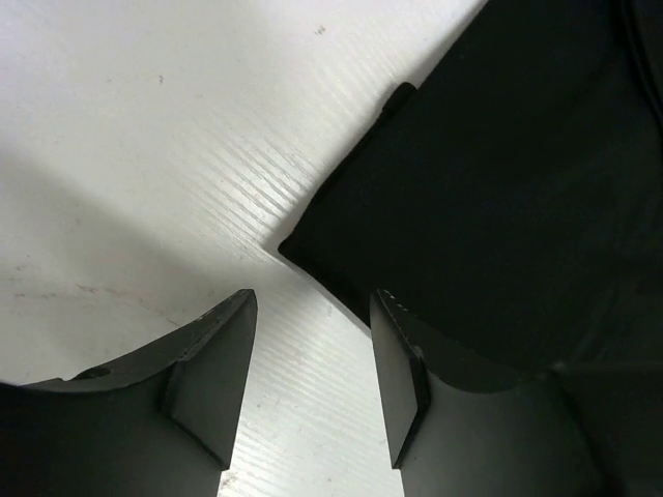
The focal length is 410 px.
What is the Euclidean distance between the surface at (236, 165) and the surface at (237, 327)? Best guess: 0.059 m.
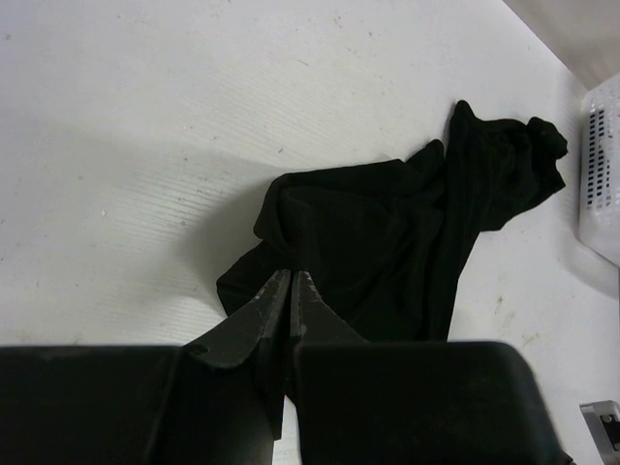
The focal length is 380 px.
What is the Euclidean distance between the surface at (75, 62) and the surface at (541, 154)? Best guess: 0.523 m.
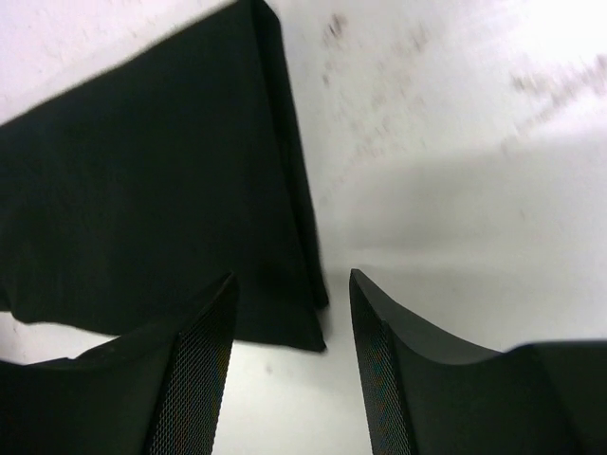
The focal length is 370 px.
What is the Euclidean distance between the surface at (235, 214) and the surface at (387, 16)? Best guess: 0.107 m.
